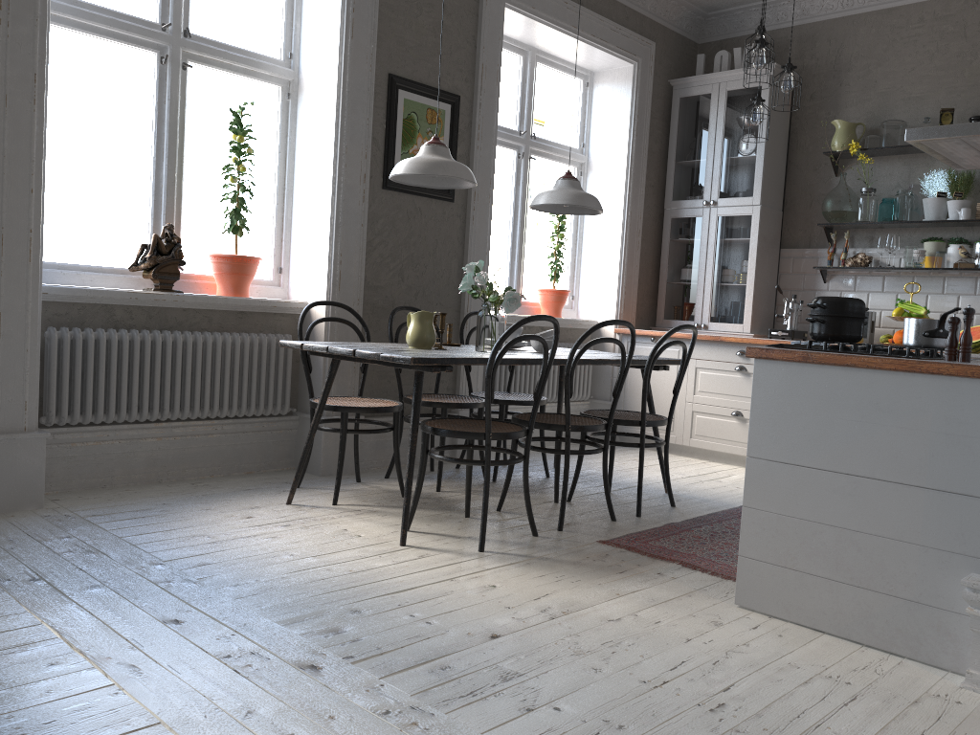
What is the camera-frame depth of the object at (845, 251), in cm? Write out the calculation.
Edge pixels: (848, 230), (841, 266)
Physical size parallel to the image plane ≈ 25.5 cm
Size in pixels = √((848 − 841)² + (266 − 230)²) = 37 px
Focal length ≈ 850 px
Distance from the camera = focal length × physical size / size in pixels = 850 × 25.5 / 37 = 585.8 cm
